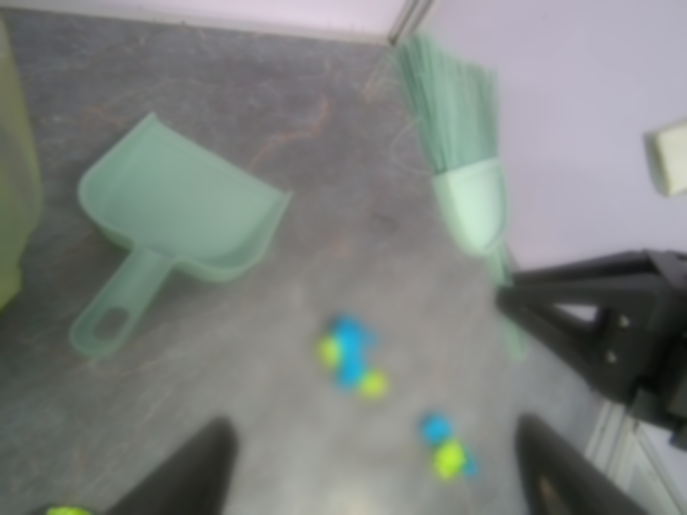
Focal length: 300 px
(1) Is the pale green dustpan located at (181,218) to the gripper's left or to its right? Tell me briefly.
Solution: Pretty sure it's left.
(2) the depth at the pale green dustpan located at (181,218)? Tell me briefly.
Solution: Somewhere near 0.278 metres.
